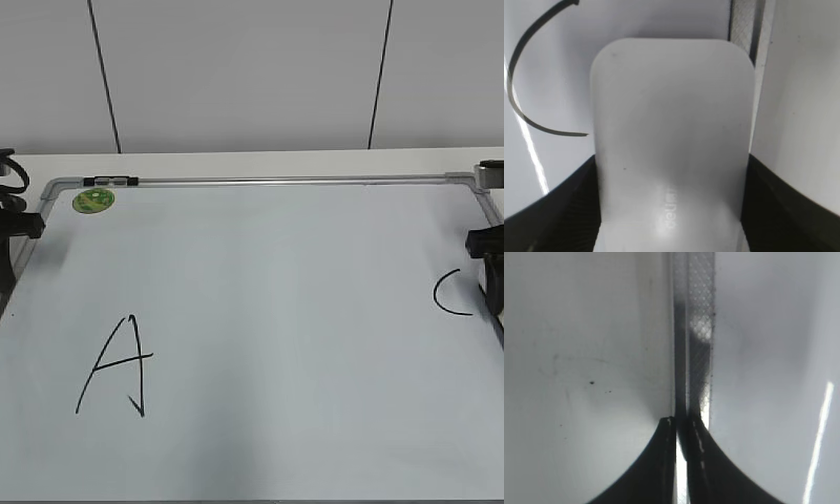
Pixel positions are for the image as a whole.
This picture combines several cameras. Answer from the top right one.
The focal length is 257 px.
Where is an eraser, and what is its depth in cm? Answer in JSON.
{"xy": [672, 121], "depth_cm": 9.5}
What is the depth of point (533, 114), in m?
0.135
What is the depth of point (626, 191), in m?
0.102
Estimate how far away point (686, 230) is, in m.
0.108
